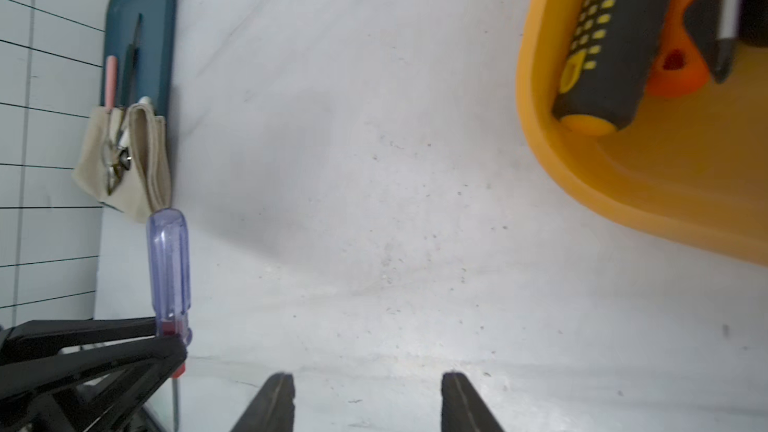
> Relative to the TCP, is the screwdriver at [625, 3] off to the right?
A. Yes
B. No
A
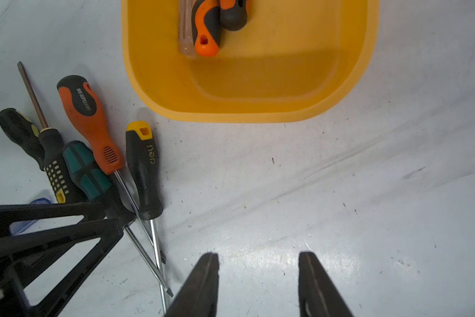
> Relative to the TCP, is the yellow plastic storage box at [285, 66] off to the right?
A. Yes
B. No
A
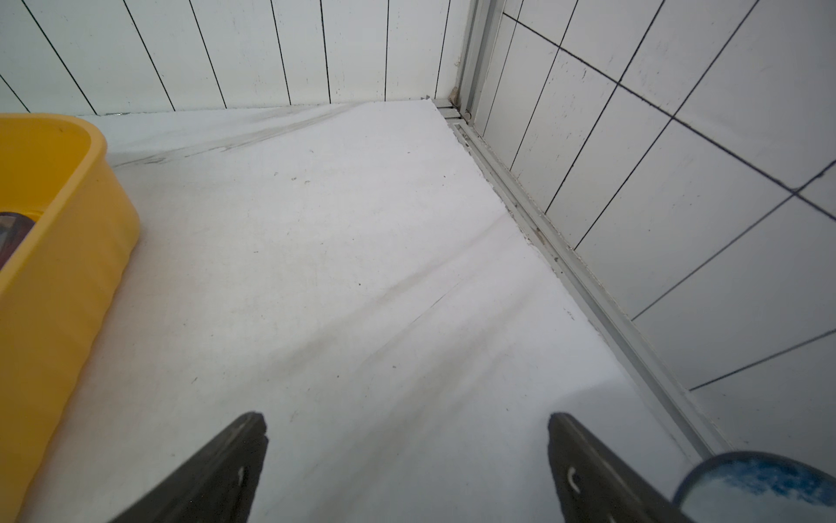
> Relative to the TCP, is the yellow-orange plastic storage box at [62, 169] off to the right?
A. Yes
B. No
B
